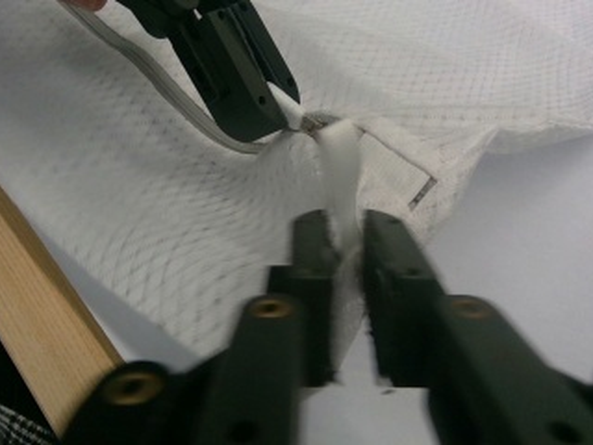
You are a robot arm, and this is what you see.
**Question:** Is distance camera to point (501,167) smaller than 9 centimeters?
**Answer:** no

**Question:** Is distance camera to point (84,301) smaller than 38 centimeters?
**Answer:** yes

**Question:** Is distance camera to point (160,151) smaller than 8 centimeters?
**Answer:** no

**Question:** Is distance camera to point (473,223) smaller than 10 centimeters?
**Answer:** no

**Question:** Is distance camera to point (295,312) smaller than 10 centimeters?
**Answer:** yes

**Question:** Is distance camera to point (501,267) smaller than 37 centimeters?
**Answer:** yes

